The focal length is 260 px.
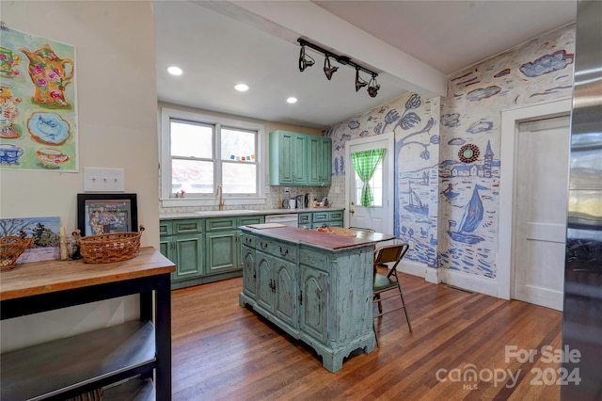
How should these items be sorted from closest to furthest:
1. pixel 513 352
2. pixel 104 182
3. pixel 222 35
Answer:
pixel 104 182 < pixel 513 352 < pixel 222 35

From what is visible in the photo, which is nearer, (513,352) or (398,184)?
(513,352)

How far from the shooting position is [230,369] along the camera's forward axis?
6.18ft

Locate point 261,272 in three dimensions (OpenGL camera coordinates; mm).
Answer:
(-390, -702, -2578)

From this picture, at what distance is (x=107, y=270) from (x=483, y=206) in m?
3.83

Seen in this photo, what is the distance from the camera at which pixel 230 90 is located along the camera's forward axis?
141 inches

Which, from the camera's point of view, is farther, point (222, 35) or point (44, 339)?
point (222, 35)

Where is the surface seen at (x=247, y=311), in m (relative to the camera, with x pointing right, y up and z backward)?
(-0.56, -1.17, -2.81)

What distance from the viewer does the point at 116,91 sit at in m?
1.36

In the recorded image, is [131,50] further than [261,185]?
No

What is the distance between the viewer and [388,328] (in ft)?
8.09

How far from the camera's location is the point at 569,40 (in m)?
2.68

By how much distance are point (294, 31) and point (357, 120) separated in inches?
115

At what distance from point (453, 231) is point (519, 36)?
233 cm

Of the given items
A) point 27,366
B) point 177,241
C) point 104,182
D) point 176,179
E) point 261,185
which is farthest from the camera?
point 261,185

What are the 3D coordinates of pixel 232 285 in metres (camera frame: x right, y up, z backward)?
(-0.92, -1.14, -3.55)

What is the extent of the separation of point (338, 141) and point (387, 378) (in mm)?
4194

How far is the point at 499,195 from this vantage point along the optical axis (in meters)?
3.17

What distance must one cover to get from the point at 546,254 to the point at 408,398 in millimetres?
2558

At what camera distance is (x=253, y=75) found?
10.7 feet

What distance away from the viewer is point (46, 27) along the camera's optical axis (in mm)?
1201

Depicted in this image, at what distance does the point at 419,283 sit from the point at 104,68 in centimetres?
393

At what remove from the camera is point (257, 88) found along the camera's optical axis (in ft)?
11.8
